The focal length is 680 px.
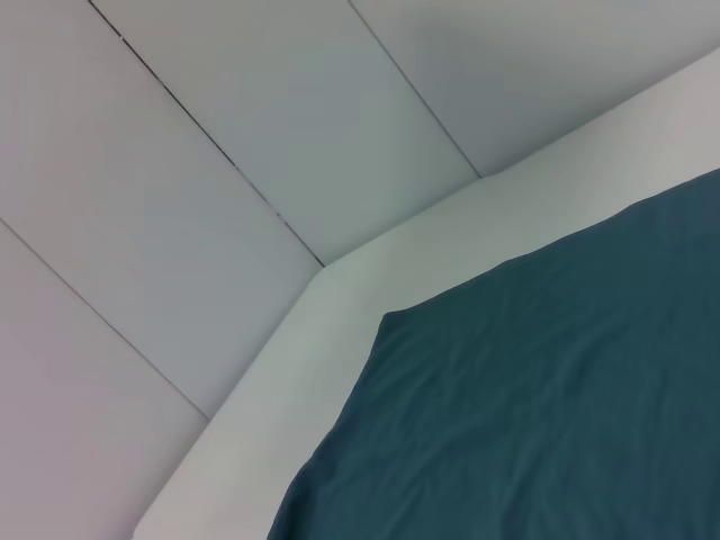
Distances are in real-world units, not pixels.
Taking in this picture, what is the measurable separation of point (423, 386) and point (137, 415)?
0.52 m

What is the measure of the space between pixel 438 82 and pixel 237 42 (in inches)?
12.74

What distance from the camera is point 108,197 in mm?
1053

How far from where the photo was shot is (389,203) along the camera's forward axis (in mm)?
1133

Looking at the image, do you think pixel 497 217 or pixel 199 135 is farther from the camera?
pixel 199 135

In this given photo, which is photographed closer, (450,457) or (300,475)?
(450,457)

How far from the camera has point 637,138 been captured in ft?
2.48

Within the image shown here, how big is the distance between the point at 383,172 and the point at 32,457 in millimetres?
641

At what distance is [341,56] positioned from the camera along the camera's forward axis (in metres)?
1.00

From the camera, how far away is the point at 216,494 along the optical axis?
0.79m

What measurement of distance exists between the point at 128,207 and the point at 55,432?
35.7 centimetres

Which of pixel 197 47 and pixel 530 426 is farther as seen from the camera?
pixel 197 47

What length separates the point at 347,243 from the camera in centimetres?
123.2

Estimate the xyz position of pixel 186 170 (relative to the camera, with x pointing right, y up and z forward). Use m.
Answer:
(-0.307, 0.174, 1.162)

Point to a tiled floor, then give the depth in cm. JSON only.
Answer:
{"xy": [226, 113], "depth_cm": 115.7}

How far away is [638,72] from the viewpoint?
0.85m

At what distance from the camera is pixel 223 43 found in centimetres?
106.5

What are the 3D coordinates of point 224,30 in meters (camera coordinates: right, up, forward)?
(-0.217, 0.369, 1.047)
